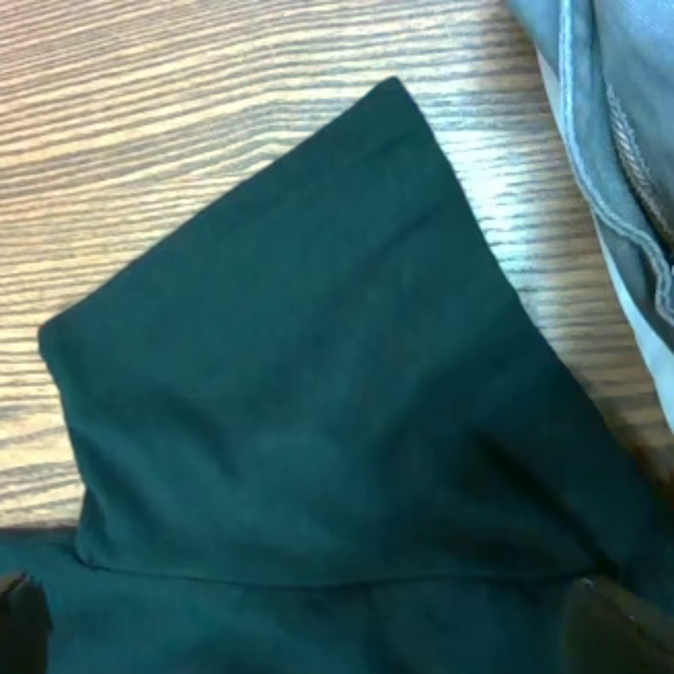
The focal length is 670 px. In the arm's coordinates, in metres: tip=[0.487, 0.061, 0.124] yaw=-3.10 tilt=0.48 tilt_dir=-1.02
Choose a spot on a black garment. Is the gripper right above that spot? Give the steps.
Black garment: at (364, 483)
Spot straight below the gripper: (401, 469)
Offset right in the picture ≈ -0.012 m
Offset up in the picture ≈ -0.005 m
Picture right, in the arm's axes = (cos(yaw), sin(yaw)) = (cos(-3.10), sin(-3.10)) = (-0.999, -0.042)
Picture up, in the arm's axes = (-sin(yaw), cos(yaw)) = (0.042, -0.999)
Move = offset right × picture right + offset up × picture up = -0.012 × (-0.999, -0.042) + (-0.005) × (0.042, -0.999) = (0.012, 0.005) m
Goal = tip + move = (0.487, 0.061) + (0.012, 0.005) = (0.499, 0.066) m
Length of the move = √(0.012² + 0.005²) = 0.013 m
Lined up (within 0.02 m)? 0.013 < 0.02, so yes
